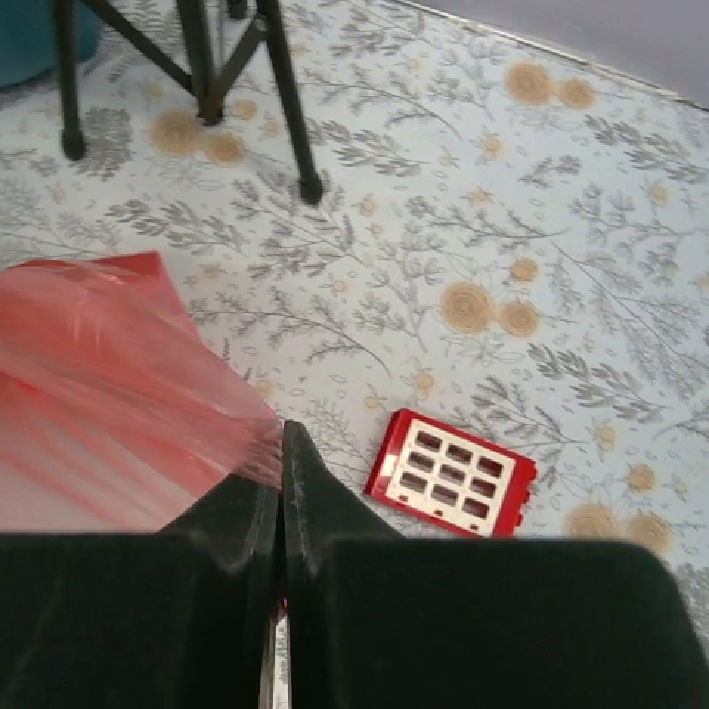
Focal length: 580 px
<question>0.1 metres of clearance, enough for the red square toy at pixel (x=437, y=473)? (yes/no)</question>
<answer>Yes.</answer>
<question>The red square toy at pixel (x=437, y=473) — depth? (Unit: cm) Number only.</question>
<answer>37.8</answer>
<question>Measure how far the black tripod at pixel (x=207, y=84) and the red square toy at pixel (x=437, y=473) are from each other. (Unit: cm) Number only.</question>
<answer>31.0</answer>
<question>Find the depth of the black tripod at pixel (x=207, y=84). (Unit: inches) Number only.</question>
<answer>16.0</answer>
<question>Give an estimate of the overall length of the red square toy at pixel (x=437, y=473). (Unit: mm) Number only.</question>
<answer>98</answer>
